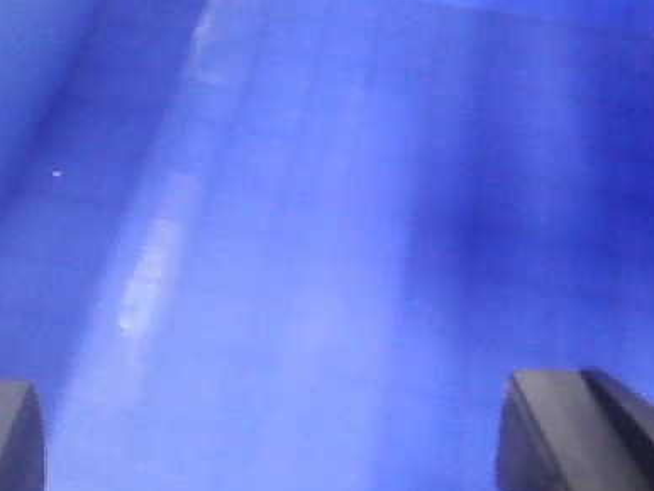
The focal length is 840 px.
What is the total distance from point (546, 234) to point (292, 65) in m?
0.161

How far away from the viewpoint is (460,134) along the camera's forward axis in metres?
0.437

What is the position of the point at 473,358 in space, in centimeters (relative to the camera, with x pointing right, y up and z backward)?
(6.1, -4.7, -36.0)

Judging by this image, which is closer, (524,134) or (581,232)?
(581,232)

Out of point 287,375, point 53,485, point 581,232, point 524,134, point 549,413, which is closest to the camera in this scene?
point 549,413

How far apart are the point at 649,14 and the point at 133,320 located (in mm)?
328

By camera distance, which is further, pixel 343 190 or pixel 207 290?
pixel 343 190

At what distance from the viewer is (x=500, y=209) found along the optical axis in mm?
411

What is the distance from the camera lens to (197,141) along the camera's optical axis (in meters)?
0.417

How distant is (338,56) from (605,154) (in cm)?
14.9

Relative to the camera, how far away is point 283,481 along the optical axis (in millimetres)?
320

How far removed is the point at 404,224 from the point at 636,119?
0.148m

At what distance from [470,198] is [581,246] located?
5.5 cm

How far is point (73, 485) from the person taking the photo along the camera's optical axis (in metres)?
0.314

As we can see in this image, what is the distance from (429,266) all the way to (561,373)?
10.51 inches

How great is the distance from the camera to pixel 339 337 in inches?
14.18

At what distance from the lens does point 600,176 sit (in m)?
0.429

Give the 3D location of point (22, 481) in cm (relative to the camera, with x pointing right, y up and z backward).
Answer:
(-3.7, -2.9, -10.3)

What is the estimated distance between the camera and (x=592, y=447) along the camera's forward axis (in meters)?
0.099

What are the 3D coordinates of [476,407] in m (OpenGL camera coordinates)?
(0.060, -0.065, -0.346)

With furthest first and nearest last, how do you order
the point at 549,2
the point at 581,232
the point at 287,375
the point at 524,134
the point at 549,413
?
the point at 549,2, the point at 524,134, the point at 581,232, the point at 287,375, the point at 549,413

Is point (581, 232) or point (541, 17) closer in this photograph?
point (581, 232)

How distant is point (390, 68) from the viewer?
0.459 metres
